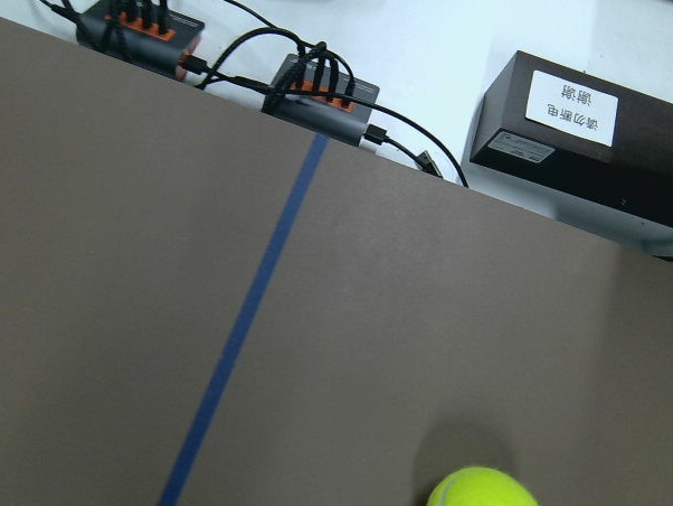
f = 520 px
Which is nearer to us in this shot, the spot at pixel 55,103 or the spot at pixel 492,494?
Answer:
It looks like the spot at pixel 492,494 is nearer.
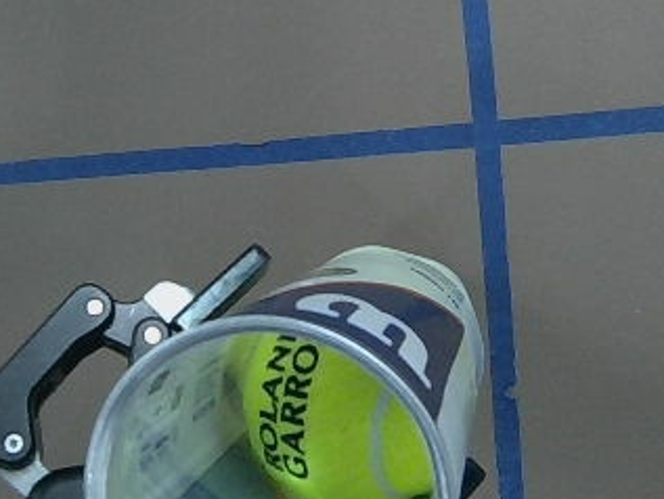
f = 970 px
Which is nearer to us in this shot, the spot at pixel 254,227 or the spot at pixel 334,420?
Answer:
It looks like the spot at pixel 334,420 is nearer.
